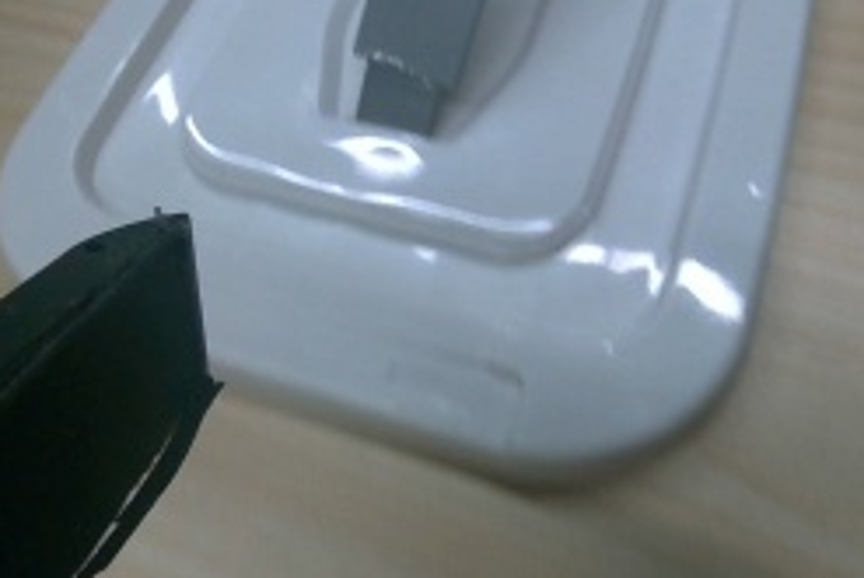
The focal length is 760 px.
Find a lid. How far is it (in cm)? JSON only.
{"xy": [435, 64], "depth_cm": 16.2}
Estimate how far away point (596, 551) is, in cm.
13.6
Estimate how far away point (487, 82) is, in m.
0.175
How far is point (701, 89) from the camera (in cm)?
17.5
